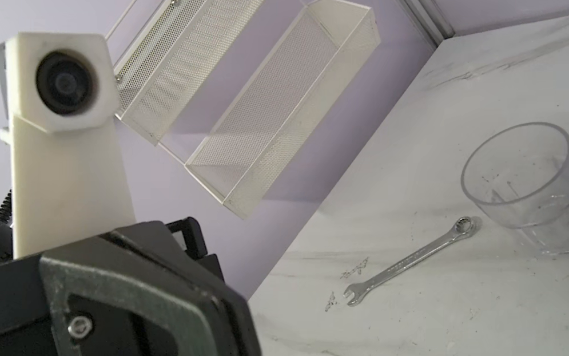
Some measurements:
From the viewpoint of this photo, pixel (480,303) is 39.6 cm away.
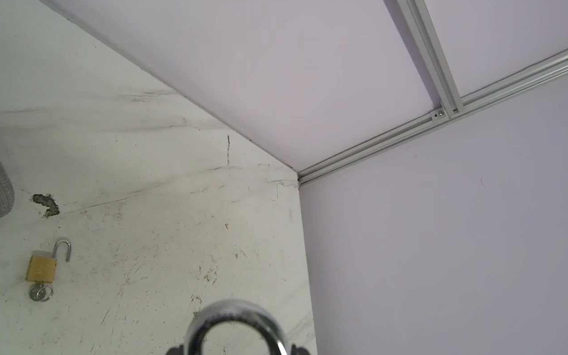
From the viewpoint of this photo, pixel (367,115) is 74.8 cm away.
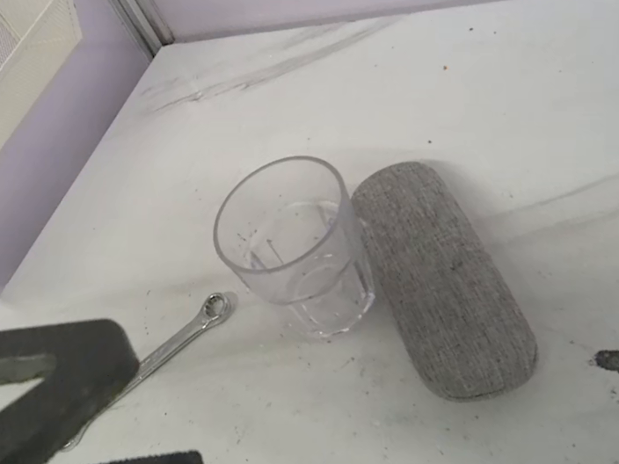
From the viewpoint of this photo, pixel (98,108) is 71.2 cm away.
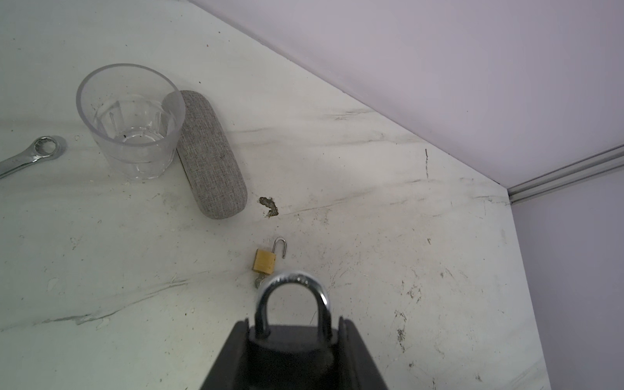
From the viewpoint of this photo, pixel (214,320) is 27.6 cm away.
